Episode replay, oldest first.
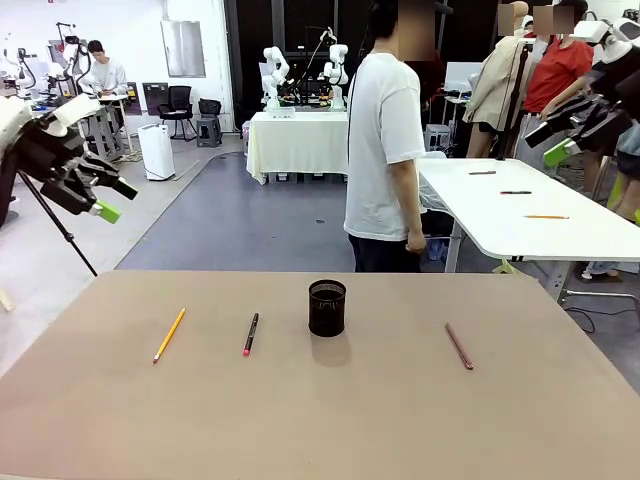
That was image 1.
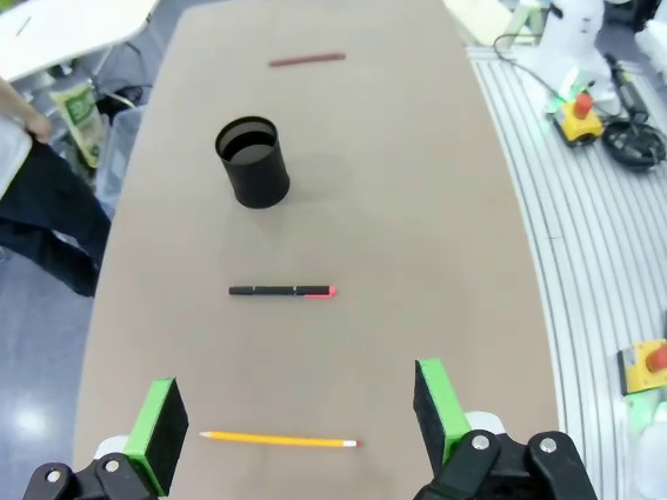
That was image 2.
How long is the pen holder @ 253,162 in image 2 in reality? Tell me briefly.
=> Best guess, 5.1 inches.
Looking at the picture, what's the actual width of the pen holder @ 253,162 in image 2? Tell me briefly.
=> Best guess: 2.9 inches.
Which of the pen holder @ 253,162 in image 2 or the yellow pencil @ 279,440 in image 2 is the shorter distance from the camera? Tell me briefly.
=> The yellow pencil, I think.
